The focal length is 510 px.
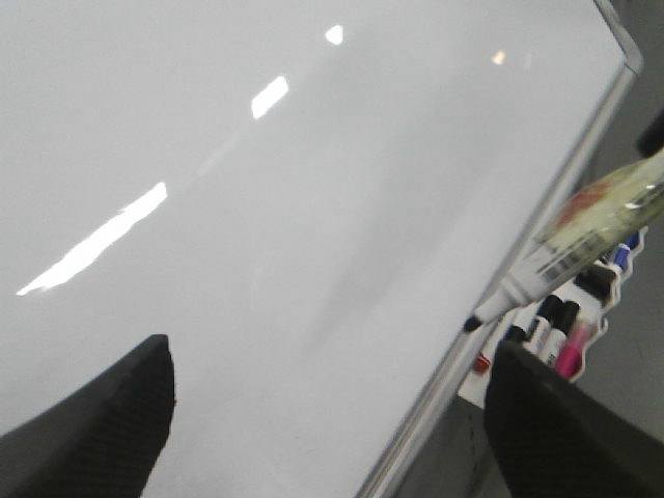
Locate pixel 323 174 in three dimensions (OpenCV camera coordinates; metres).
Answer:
(-0.005, -0.030, 0.289)

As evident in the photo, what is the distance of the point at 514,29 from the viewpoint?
40.9 cm

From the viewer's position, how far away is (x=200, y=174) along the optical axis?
0.820 ft

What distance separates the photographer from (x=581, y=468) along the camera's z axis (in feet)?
0.25

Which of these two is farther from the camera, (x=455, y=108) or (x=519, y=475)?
(x=455, y=108)

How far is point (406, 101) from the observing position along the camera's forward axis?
33.3 centimetres

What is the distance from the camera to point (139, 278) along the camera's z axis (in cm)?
22.8

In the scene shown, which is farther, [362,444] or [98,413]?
[362,444]

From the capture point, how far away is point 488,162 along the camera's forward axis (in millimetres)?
367

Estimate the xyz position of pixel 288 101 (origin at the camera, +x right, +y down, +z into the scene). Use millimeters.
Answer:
(-24, -71, 284)

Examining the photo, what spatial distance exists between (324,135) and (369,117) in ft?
0.12

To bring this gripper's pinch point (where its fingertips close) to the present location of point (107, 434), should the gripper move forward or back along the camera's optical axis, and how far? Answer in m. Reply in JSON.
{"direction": "back", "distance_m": 0.036}

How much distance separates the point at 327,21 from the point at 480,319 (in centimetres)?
20.6

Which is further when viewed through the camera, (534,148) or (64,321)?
(534,148)

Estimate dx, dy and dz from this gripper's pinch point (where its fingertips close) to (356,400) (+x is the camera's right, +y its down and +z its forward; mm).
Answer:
(13, 60, 161)

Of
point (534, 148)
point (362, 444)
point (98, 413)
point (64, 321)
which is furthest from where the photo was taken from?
point (534, 148)

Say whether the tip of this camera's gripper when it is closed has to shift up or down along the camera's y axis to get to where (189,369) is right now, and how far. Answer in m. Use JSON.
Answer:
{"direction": "down", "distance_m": 0.031}

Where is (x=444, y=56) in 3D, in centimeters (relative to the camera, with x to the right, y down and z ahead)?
(7.8, -12.0, 35.9)

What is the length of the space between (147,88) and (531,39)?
31.8 cm

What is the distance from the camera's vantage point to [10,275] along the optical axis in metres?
0.20

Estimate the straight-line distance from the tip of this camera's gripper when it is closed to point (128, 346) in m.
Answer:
0.14

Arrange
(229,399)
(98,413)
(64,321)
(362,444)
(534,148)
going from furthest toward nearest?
(534,148) → (362,444) → (229,399) → (64,321) → (98,413)

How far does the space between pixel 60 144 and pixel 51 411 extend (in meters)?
0.17

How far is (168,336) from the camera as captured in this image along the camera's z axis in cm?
23.0

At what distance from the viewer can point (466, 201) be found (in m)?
0.35

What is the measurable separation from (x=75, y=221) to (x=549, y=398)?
197 millimetres

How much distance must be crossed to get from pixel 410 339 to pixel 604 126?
0.934 feet
